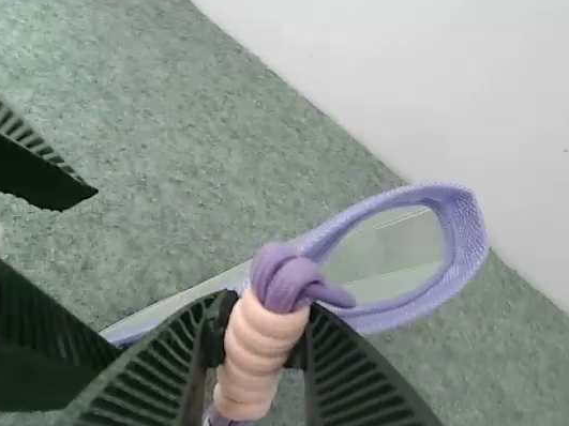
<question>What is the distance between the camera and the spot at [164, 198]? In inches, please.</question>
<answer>About 14.9 in</answer>
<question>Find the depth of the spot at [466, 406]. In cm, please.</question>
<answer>About 38.3 cm</answer>
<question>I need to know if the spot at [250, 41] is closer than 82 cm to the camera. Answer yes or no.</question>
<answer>Yes</answer>
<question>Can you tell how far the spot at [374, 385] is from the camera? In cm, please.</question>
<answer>About 9.1 cm</answer>
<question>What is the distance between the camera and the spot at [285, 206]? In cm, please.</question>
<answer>About 42.2 cm</answer>
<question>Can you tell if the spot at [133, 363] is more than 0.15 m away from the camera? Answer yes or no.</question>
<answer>No</answer>
